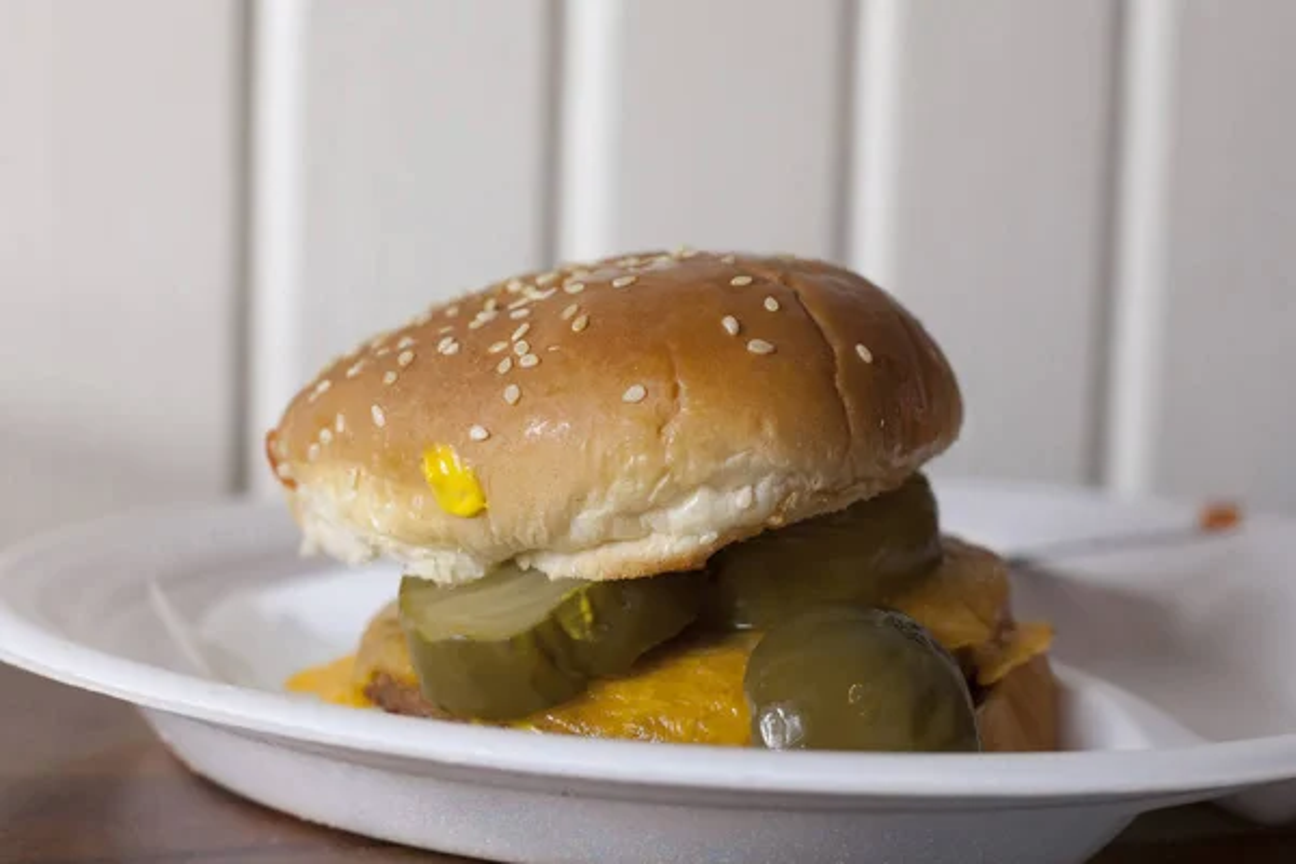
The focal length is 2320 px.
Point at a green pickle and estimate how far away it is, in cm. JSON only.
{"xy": [534, 636], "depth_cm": 33.2}
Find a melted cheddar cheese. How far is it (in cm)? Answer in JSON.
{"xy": [716, 662], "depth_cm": 34.1}
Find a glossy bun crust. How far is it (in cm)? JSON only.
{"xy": [618, 415], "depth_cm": 33.1}
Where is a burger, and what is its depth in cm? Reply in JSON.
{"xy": [662, 515], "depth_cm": 33.4}
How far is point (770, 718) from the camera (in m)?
0.316
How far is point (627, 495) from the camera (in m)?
0.330
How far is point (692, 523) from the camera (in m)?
0.332
